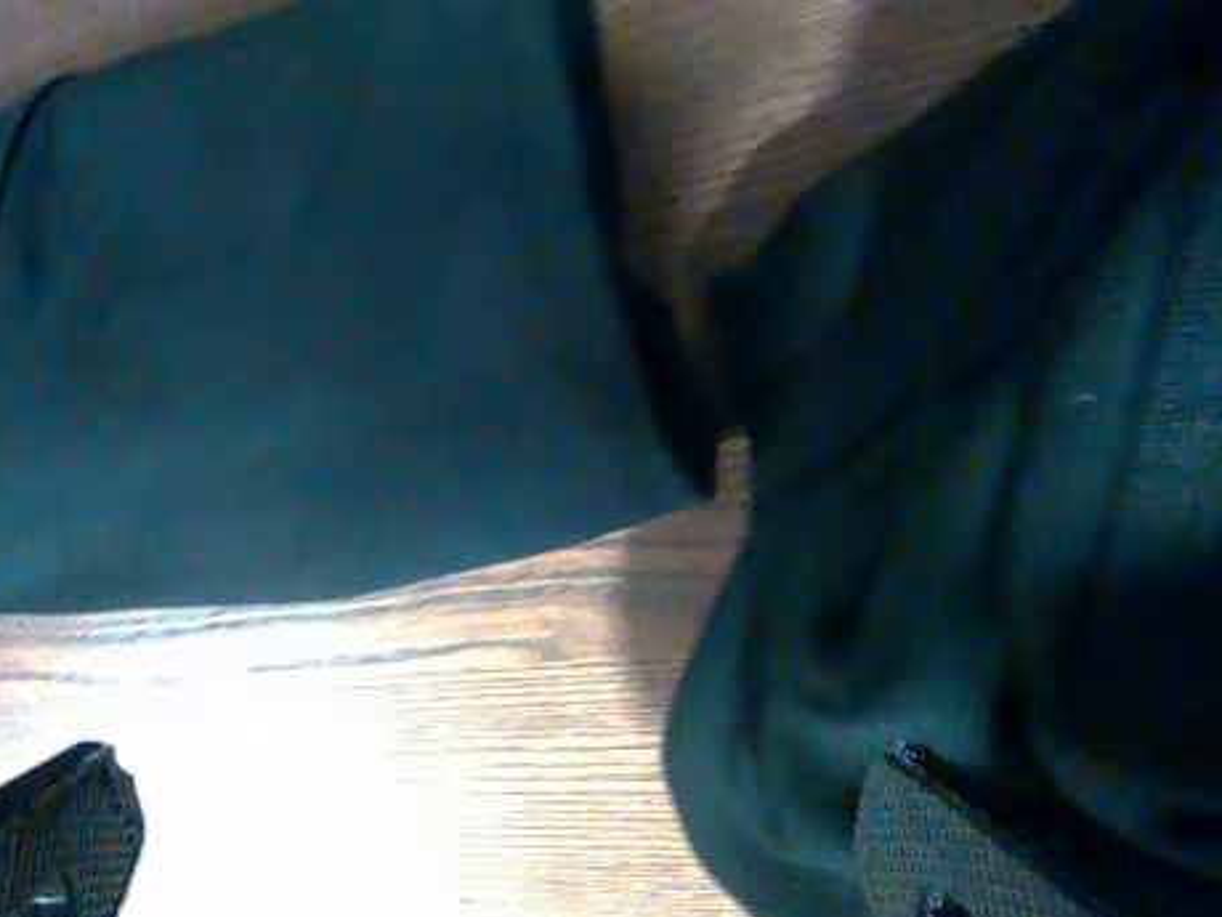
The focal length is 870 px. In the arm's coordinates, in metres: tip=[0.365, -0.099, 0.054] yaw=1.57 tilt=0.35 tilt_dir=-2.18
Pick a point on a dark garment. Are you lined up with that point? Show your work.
Dark garment: pixel (192, 344)
Spot straight below the gripper: (598, 594)
Offset right in the picture: about -0.072 m
Offset up in the picture: about 0.043 m
Picture right, in the arm's axes = (cos(yaw), sin(yaw)) = (cos(1.57), sin(1.57)) = (0.001, 1.000)
Picture up, in the arm's axes = (-sin(yaw), cos(yaw)) = (-1.000, 0.001)
Move = offset right * picture right + offset up * picture up = -0.072 * (0.001, 1.000) + 0.043 * (-1.000, 0.001) = (-0.043, -0.072) m
Target = tip + move = (0.365, -0.099) + (-0.043, -0.072) = (0.322, -0.171) m
Distance to move = sqrt((-0.043)^2 + (-0.072)^2) = 0.084 m
Lined up (within 0.02 m)? 0.084 >= 0.02, so no
